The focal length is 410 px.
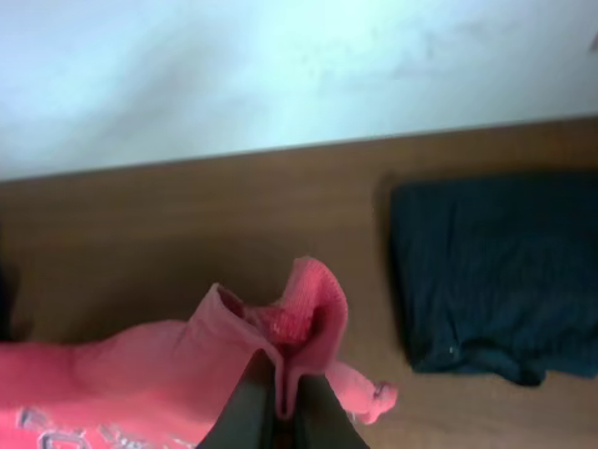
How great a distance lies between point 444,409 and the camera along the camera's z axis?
487 millimetres

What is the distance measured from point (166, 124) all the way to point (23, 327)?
1.321 feet

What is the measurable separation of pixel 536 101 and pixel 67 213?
2.575 ft

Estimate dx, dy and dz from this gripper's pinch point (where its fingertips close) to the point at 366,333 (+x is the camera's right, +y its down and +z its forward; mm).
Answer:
(94, 110, 445)

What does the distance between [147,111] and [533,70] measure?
1.776 ft

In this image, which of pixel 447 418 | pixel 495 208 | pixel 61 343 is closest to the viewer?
pixel 447 418

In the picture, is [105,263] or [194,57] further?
[105,263]

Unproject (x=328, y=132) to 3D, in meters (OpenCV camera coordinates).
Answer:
(0.047, -0.148, 0.655)

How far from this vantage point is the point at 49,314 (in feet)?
2.076

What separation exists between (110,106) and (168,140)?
107mm

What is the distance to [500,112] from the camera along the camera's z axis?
2.012ft

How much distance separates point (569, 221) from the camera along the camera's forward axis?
50.4 centimetres

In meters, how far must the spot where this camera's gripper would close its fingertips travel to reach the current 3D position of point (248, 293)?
0.504

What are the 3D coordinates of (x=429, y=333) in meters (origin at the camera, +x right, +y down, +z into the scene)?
(0.146, 0.123, 0.460)

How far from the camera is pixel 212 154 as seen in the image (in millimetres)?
704

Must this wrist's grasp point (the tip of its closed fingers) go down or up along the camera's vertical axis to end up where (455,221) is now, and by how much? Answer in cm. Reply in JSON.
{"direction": "up", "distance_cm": 3.9}

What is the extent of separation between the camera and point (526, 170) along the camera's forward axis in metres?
0.599

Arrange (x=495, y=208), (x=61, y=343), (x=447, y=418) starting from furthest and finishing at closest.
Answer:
(x=61, y=343) > (x=495, y=208) > (x=447, y=418)

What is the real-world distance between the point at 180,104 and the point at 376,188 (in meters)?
0.321

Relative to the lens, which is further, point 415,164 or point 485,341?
point 415,164

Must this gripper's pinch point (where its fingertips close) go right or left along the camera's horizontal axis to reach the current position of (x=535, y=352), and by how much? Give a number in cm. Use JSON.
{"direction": "right", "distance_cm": 26.9}

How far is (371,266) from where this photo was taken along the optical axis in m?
0.576

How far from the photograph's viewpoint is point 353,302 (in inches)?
22.02

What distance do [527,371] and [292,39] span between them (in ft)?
1.545

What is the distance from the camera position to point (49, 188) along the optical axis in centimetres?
74.6

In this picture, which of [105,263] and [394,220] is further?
[105,263]

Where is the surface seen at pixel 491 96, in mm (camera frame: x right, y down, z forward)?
(272, -181, 582)
